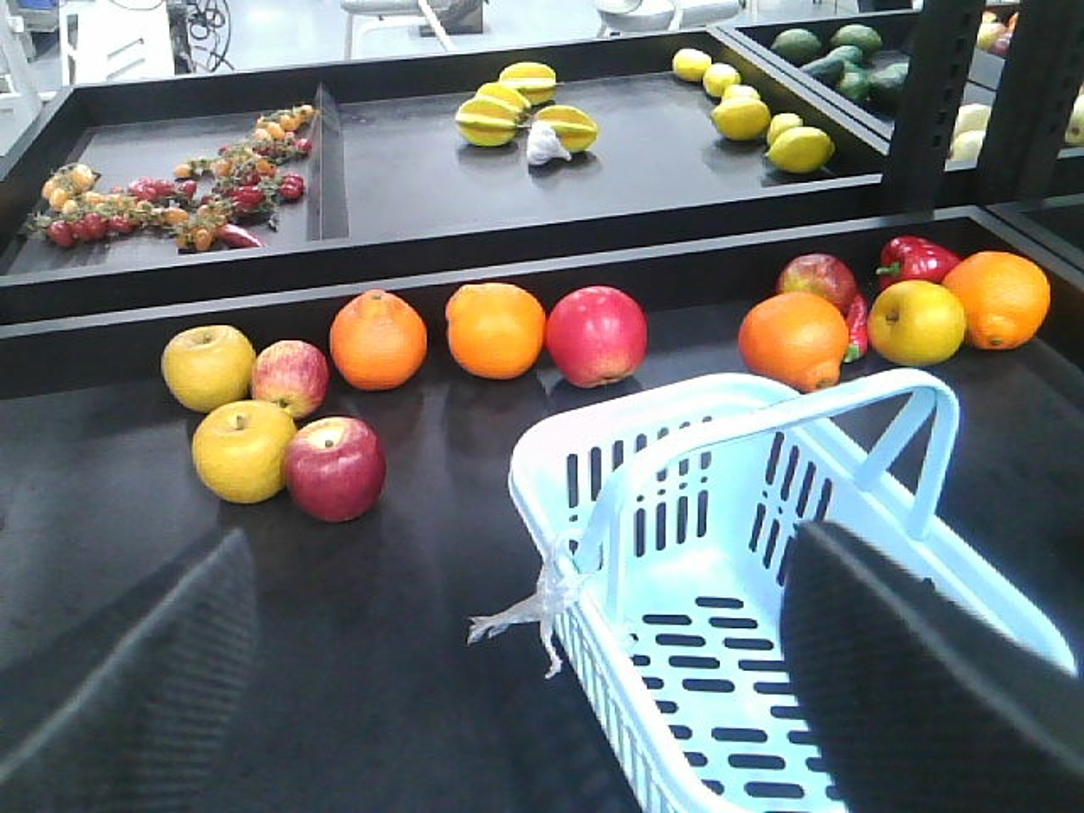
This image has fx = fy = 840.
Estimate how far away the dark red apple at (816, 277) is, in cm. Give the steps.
Real size ~ 7.3 cm
Edge pixels: (785, 267), (857, 290)
Apparent size = sqrt((857 - 785)**2 + (290 - 267)**2) = 76 px
Depth = focal length * real size / apparent size = 840 * 7.3 / 76 = 80.7 cm
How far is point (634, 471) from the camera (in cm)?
35.6
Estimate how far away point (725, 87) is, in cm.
140.5
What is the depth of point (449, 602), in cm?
59.5
